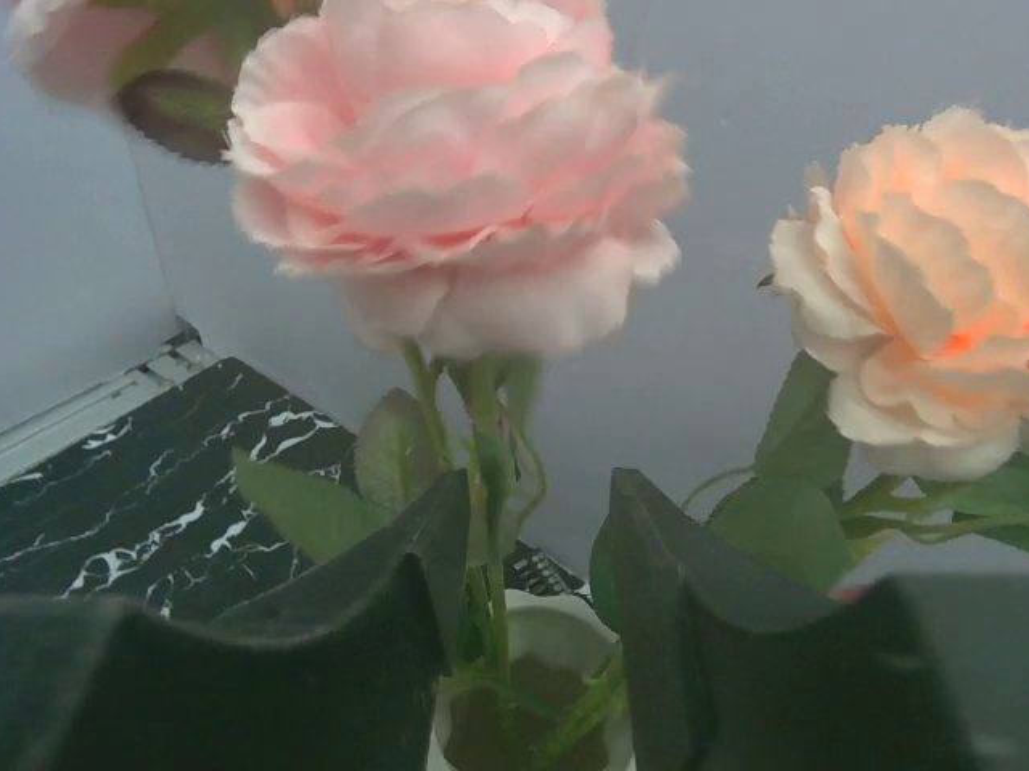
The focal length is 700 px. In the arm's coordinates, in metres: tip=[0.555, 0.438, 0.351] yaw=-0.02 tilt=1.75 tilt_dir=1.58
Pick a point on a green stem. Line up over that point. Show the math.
Green stem: pixel (595, 702)
Going straight down, the gripper lands at: (539, 481)
Gap right in the picture ≈ 0.026 m
Gap up in the picture ≈ -0.009 m
Picture right, in the arm's axes = (cos(yaw), sin(yaw)) = (cos(-0.02), sin(-0.02)) = (1.000, -0.020)
Picture up, in the arm's axes = (-sin(yaw), cos(yaw)) = (0.020, 1.000)
Move = gap right * picture right + gap up * picture up = 0.026 * (1.000, -0.020) + (-0.009) * (0.020, 1.000) = (0.026, -0.010) m
New position = tip + move = (0.555, 0.438) + (0.026, -0.010) = (0.581, 0.428) m
Distance to move = sqrt(0.026^2 + (-0.010)^2) = 0.028 m
Already lined up (within 0.02 m)? 0.028 >= 0.02, so no
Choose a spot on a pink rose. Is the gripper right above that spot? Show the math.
Pink rose: pixel (454, 153)
Going straight down, the gripper lands at: (539, 481)
Gap right in the picture ≈ -0.022 m
Gap up in the picture ≈ -0.007 m (measured parallel to the ground, though from here the point appears above the landing spot)
Picture right, in the arm's axes = (cos(yaw), sin(yaw)) = (cos(-0.02), sin(-0.02)) = (1.000, -0.020)
Picture up, in the arm's axes = (-sin(yaw), cos(yaw)) = (0.020, 1.000)
Move = gap right * picture right + gap up * picture up = -0.022 * (1.000, -0.020) + (-0.007) * (0.020, 1.000) = (-0.022, -0.007) m
New position = tip + move = (0.555, 0.438) + (-0.022, -0.007) = (0.533, 0.431) m
Distance to move = sqrt((-0.022)^2 + (-0.007)^2) = 0.023 m
Lined up (within 0.02 m)? 0.023 >= 0.02, so no
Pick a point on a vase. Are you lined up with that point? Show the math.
Vase: pixel (558, 633)
Going straight down, the gripper lands at: (539, 481)
Gap right in the picture ≈ 0.019 m
Gap up in the picture ≈ 0.016 m (measured parallel to the ground, though from here the point appears below the landing spot)
Picture right, in the arm's axes = (cos(yaw), sin(yaw)) = (cos(-0.02), sin(-0.02)) = (1.000, -0.020)
Picture up, in the arm's axes = (-sin(yaw), cos(yaw)) = (0.020, 1.000)
Move = gap right * picture right + gap up * picture up = 0.019 * (1.000, -0.020) + 0.016 * (0.020, 1.000) = (0.019, 0.016) m
New position = tip + move = (0.555, 0.438) + (0.019, 0.016) = (0.574, 0.454) m
Distance to move = sqrt(0.019^2 + 0.016^2) = 0.025 m
Lined up (within 0.02 m)? 0.025 >= 0.02, so no
